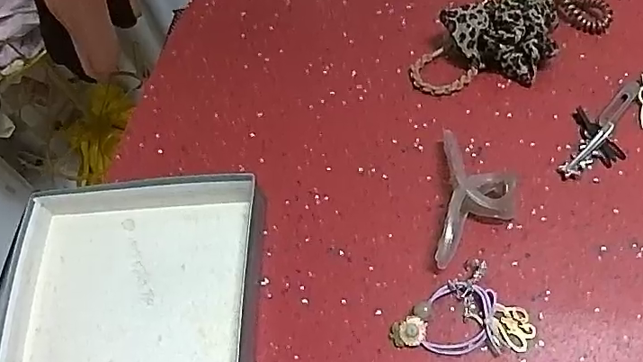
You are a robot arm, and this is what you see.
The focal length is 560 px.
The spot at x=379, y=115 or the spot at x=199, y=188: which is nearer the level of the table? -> The spot at x=379, y=115.
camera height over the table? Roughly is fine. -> Around 355 millimetres.
